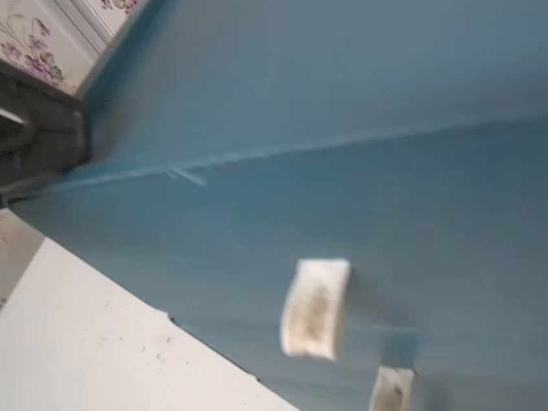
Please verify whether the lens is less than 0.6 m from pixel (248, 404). yes
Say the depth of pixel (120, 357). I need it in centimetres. Measured from the camera, pixel (120, 357) is 41.1 cm away.
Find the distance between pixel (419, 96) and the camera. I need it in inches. Pixel (419, 96) appears at a camera distance of 3.3 in.
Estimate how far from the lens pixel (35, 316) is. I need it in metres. Pixel (35, 316) lies at roughly 0.522 m from the camera.
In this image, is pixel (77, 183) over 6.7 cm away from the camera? yes
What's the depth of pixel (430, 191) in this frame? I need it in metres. Relative to the camera, pixel (430, 191) sits at a depth of 0.077 m.
